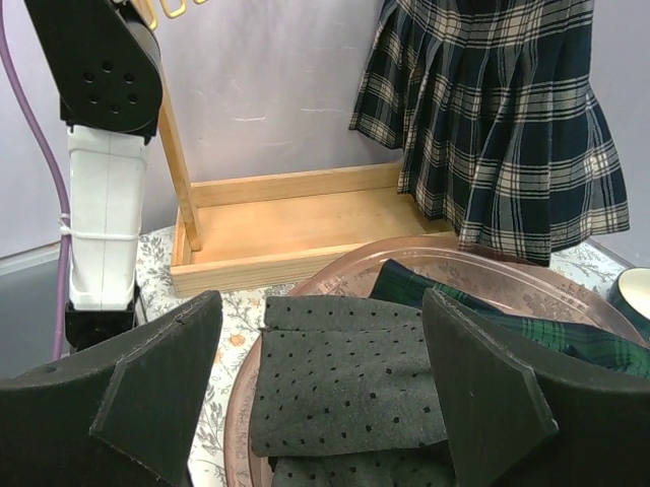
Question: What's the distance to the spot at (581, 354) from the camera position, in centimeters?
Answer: 35.8 centimeters

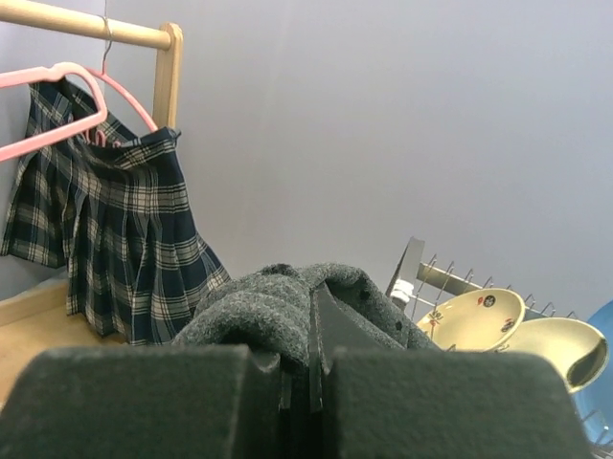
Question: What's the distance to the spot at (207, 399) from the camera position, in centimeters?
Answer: 3.2 centimeters

